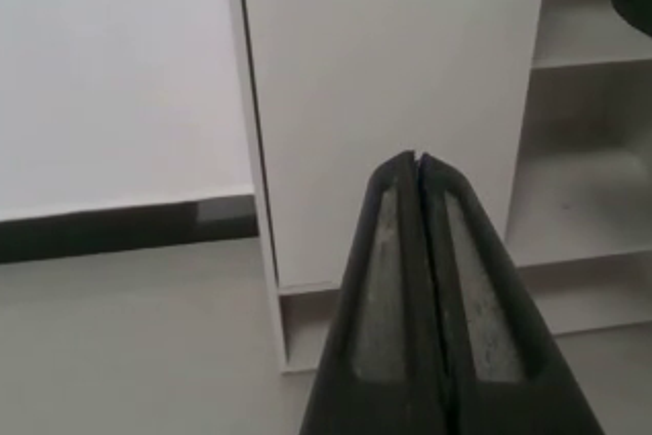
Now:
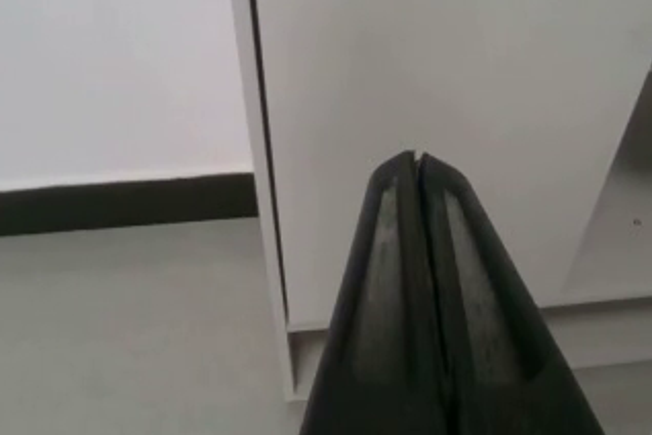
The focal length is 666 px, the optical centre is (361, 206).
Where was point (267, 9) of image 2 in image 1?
[261, 12]
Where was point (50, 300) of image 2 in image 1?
[75, 307]
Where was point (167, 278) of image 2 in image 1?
[175, 285]
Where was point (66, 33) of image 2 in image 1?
[97, 78]
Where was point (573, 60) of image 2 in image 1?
[477, 48]
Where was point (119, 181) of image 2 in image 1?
[135, 206]
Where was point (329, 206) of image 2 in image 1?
[309, 171]
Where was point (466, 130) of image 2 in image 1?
[407, 105]
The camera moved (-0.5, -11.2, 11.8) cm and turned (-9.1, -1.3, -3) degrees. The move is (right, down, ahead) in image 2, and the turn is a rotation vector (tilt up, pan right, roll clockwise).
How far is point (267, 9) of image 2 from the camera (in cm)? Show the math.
In image 1: (261, 12)
Lens distortion: small
Without the rotation = (261, 12) rotated by (9.1, 1.3, 3) degrees = (284, -114)
Disparity in y = -114 - 9 = -123 px
Pixels from centre = -114 - 206 = -320 px
Depth = (focal length * move down - pixels from centre * move ahead) / disparity = (666 * (-11.2) - (-320) * 11.8) / (-123) = (-7459.2 - (-3776)) / (-123) = -3683.2 / (-123) = 29.9 cm
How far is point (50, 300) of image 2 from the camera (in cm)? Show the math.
In image 1: (75, 307)
Lens distortion: small
Without the rotation = (75, 307) rotated by (9.1, 1.3, 3) degrees = (93, 186)
Disparity in y = 186 - 300 = -114 px
Pixels from centre = 186 - 206 = -20 px
Depth = (focal length * move down - pixels from centre * move ahead) / disparity = (666 * (-11.2) - (-20) * 11.8) / (-114) = (-7459.2 - (-236)) / (-114) = -7223.2 / (-114) = 63.4 cm
